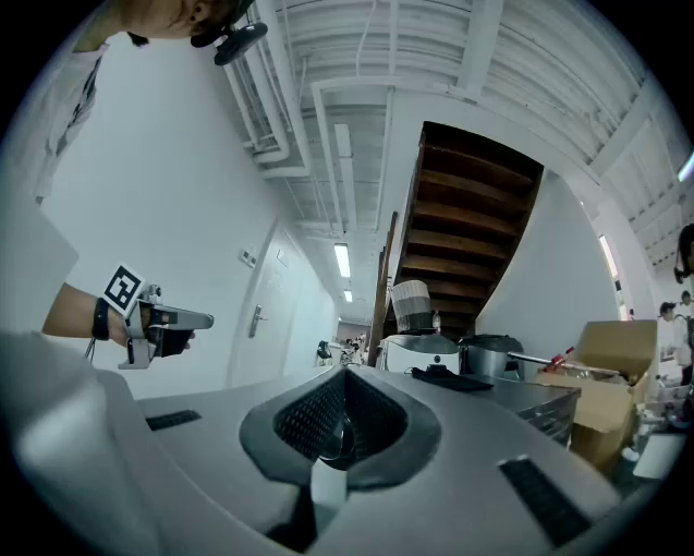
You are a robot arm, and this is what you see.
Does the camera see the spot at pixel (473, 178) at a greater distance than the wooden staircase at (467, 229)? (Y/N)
N
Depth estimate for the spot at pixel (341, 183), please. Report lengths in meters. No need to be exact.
1.70 meters
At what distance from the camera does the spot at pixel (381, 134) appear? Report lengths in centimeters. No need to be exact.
117 centimeters
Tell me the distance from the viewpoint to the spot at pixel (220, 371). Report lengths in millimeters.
1042 millimeters
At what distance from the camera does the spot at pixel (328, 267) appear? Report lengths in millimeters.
3804 millimeters
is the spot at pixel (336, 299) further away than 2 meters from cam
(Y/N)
Y
